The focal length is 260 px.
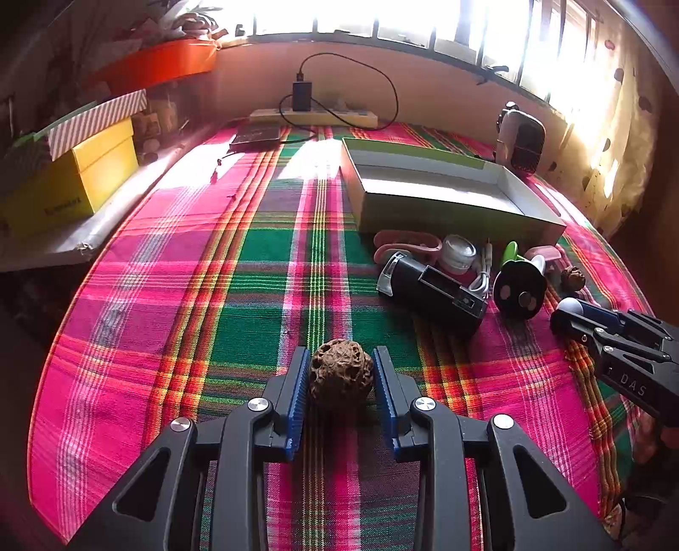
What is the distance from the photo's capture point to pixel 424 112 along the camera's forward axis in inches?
20.74

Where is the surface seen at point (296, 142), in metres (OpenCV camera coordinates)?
(-0.066, -0.222, 0.351)

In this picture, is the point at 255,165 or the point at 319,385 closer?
the point at 319,385

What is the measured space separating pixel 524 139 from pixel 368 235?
1.374 feet

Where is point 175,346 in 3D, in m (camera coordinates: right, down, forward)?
(-0.092, 0.033, 0.124)

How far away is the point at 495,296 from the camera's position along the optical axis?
15.5cm

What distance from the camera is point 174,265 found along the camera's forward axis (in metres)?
0.165

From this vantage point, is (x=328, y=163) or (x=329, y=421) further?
(x=328, y=163)

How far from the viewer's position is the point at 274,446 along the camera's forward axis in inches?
2.54

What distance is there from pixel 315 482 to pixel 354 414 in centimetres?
3.7

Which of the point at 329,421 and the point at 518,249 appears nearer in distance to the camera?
the point at 329,421

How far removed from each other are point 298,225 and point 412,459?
7.10 inches

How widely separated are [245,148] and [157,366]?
0.316 metres

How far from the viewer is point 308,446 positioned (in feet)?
0.327

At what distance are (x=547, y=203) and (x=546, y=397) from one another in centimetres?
39.4

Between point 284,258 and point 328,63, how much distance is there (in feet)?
1.810

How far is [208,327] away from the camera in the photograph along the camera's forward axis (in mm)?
135

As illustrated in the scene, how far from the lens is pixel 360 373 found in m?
0.102

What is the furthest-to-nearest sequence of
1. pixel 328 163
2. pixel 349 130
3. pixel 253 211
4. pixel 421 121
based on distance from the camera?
pixel 421 121 > pixel 349 130 > pixel 328 163 > pixel 253 211

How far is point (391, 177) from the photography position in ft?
0.913

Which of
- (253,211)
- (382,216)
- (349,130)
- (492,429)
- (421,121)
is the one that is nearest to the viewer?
(492,429)

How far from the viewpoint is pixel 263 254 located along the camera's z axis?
178mm

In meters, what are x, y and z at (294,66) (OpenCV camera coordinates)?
(-0.103, -0.503, 0.429)
